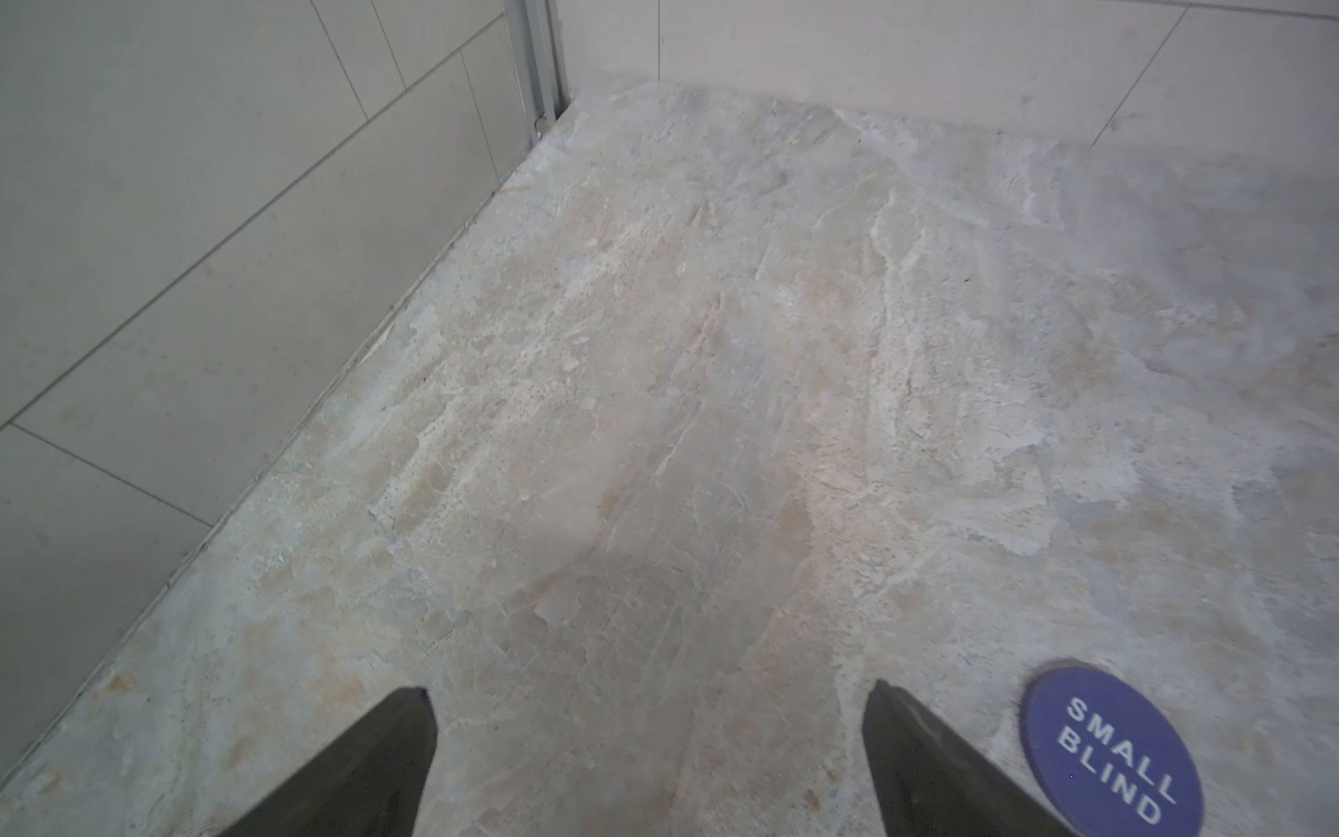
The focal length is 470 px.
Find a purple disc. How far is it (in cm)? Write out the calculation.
Position in the image: (1109, 757)
Endpoints: (1024, 751), (1188, 751)
Span in the image = 1188 - 1024 = 164 px
Physical span ≈ 4.9 cm
Depth = focal length * physical span / span in the image = 470 * 4.9 / 164 = 14.0 cm
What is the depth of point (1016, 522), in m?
0.181
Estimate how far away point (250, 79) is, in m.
0.213
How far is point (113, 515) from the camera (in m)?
0.199
